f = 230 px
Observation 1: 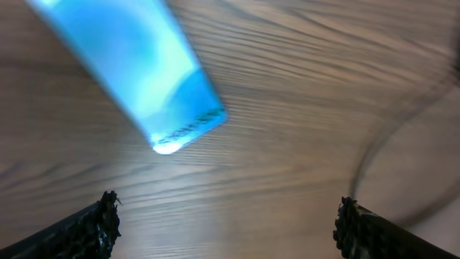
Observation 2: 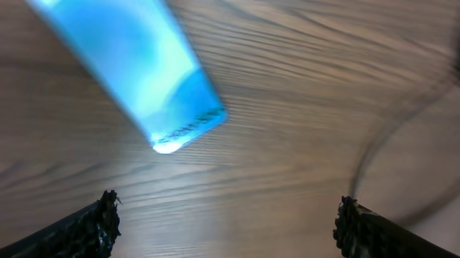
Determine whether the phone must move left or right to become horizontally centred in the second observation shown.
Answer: right
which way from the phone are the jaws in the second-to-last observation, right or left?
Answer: right
